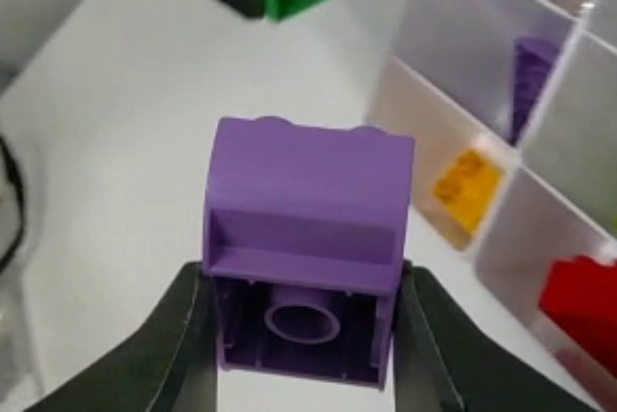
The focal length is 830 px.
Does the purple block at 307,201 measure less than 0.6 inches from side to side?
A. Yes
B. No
B.
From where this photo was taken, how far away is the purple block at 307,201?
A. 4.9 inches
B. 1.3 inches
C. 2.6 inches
A.
